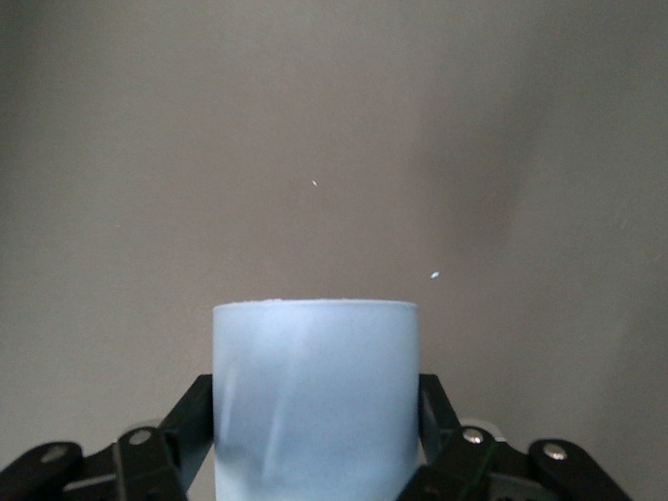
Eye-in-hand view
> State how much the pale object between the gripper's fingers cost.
I can't tell from the photo what the object cost.
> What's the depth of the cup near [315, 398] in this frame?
Depth: 11.3 centimetres.
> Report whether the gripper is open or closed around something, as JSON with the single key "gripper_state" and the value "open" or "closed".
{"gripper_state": "closed"}
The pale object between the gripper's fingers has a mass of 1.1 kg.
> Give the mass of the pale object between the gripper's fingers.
The pale object has a mass of 1.1 kg.
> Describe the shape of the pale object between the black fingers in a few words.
Roughly cylindrical
